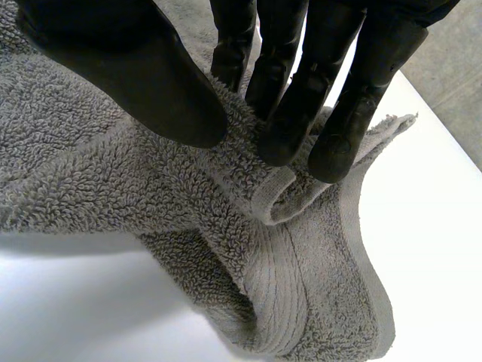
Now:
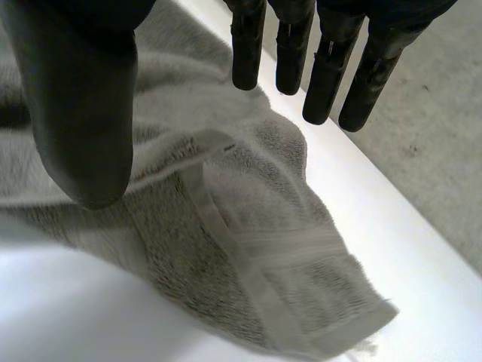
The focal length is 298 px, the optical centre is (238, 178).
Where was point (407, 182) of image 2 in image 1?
out of view
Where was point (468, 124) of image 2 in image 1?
out of view
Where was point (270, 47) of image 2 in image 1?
hidden
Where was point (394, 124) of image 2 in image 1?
out of view
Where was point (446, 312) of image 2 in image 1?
out of view
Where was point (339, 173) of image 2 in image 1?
[448, 183]
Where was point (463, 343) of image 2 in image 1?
out of view
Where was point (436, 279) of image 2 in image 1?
out of view
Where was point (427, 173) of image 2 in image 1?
out of view
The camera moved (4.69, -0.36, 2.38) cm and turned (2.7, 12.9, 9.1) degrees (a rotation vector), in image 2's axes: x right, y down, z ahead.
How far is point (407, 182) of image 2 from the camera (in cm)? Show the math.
Same point in image 1: out of view, so can't triangulate
Depth by eye ≈ 59.7 cm
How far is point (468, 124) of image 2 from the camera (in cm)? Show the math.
Same point in image 1: out of view, so can't triangulate
Depth by eye ≈ 52.3 cm
